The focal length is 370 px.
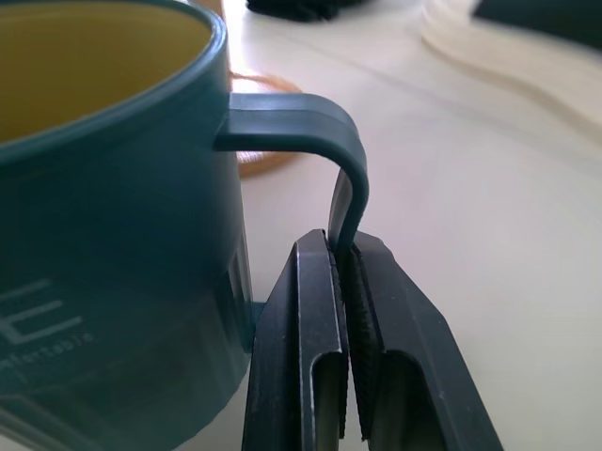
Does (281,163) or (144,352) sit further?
(281,163)

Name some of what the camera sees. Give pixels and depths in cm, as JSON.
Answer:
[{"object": "handle", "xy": [309, 141], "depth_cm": 6.4}]

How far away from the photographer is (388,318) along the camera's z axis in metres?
0.062

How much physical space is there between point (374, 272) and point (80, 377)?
6.0 centimetres

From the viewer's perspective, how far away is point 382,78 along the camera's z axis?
0.318m

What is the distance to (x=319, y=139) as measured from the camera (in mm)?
64

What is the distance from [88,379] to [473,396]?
7.0 centimetres

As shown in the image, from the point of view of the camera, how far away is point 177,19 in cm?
8.0

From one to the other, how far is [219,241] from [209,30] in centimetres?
4.3

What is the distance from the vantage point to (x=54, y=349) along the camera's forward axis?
0.063 meters

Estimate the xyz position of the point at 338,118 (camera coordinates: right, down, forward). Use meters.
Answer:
(0.008, -0.020, 0.070)

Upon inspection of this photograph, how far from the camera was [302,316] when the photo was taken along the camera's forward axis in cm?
6.2

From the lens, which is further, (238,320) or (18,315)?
(238,320)

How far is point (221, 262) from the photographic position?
77 millimetres

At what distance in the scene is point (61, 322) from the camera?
0.199 feet

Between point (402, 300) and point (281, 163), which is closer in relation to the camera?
point (402, 300)

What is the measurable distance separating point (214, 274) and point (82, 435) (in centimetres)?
5.1

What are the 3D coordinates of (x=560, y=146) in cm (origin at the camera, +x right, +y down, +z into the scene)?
(18.2, -5.5, 25.3)
